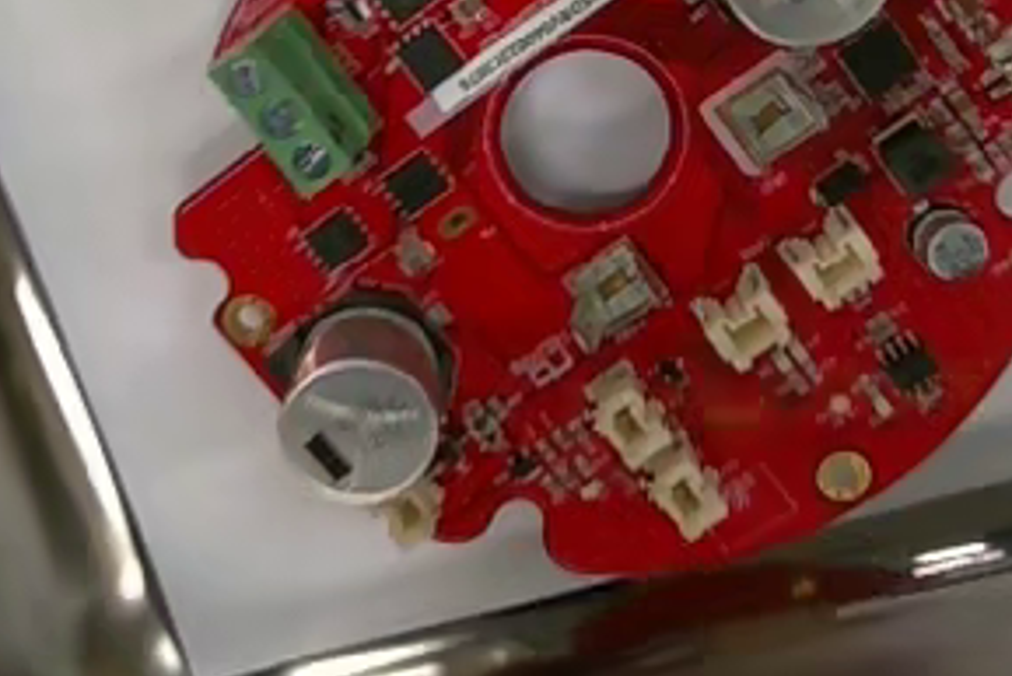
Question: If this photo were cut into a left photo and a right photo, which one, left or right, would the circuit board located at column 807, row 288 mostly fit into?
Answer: Right.

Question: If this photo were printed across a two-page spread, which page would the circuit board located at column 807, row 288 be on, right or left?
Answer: Right.

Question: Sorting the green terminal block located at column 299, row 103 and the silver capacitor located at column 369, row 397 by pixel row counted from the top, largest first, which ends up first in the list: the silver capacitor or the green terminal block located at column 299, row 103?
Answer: The silver capacitor.

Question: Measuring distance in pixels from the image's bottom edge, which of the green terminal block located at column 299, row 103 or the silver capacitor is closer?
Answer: The silver capacitor.

